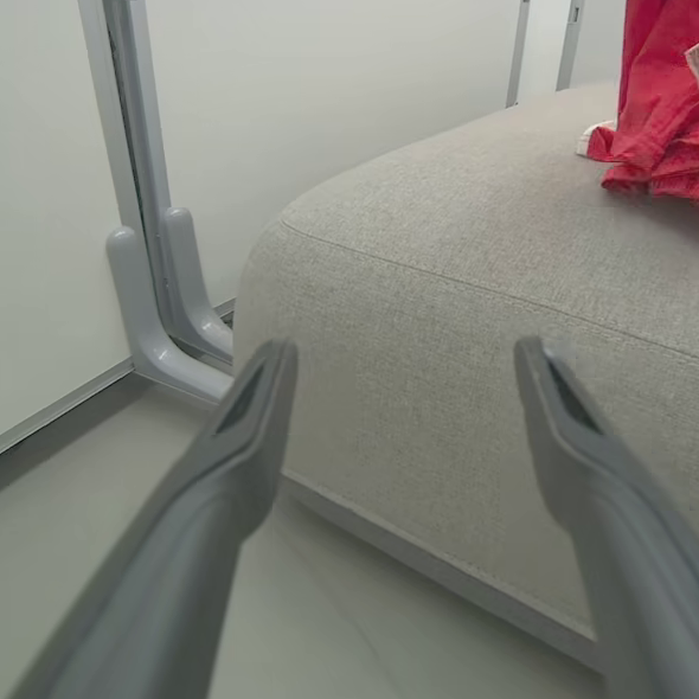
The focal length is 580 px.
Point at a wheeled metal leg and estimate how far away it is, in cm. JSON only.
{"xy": [164, 361], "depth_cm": 70.5}
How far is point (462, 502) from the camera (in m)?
0.402
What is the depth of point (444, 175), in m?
0.474
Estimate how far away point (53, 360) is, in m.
0.607
